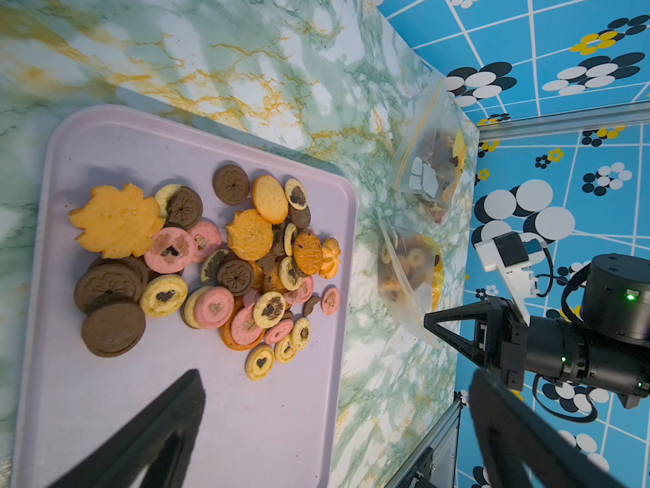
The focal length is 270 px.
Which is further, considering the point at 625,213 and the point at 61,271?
the point at 625,213

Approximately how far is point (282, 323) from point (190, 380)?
0.184 meters

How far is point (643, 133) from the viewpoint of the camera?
1.859 feet

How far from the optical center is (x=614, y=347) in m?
0.257

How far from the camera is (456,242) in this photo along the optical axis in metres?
0.686

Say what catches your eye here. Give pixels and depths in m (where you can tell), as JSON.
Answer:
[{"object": "clear ziploc bag", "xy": [408, 271]}, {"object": "lilac tray", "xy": [249, 422], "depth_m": 0.279}]

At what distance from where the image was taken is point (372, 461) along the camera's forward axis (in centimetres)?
47.0

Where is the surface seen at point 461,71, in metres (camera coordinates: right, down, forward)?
(0.268, -0.316, 0.514)

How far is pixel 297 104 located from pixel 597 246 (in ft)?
2.485

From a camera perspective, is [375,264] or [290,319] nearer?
[290,319]

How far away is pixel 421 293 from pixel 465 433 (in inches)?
26.88

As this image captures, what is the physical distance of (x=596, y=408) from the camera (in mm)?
622

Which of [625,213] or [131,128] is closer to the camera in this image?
[131,128]

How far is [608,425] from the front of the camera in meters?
0.610

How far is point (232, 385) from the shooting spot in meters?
0.260

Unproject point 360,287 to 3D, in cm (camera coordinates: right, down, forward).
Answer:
(5.2, 5.8, 39.7)

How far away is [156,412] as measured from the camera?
2.99 inches

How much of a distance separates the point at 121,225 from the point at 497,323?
0.355m
